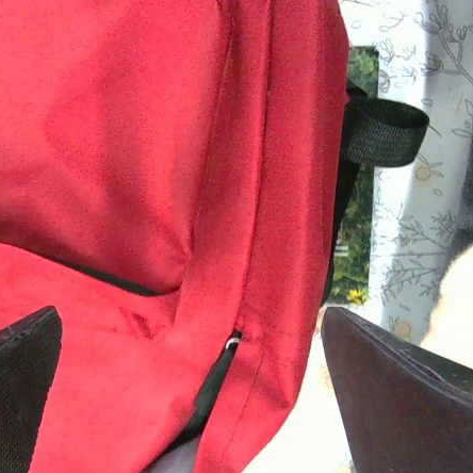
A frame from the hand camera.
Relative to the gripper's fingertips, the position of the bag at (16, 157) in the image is higher.
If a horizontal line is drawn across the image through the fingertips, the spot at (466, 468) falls below it.
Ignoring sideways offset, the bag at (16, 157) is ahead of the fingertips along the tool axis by 12 cm.
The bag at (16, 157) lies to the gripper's left.
